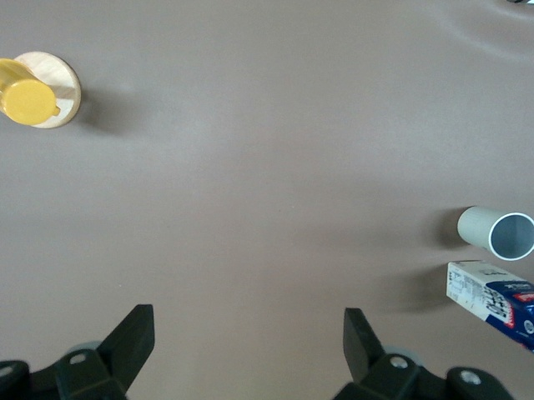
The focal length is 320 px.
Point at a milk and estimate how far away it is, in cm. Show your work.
Position in the image: (492, 301)
Edge pixels: (482, 320), (512, 274)
Size in the image = sqrt((512 - 482)**2 + (320 - 274)**2) = 55 px
True size ~ 9.6 cm
Distance = focal length * true size / size in the image = 320 * 9.6 / 55 = 55.9 cm
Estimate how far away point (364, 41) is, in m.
0.578
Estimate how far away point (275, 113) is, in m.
0.593
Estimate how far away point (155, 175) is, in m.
0.603
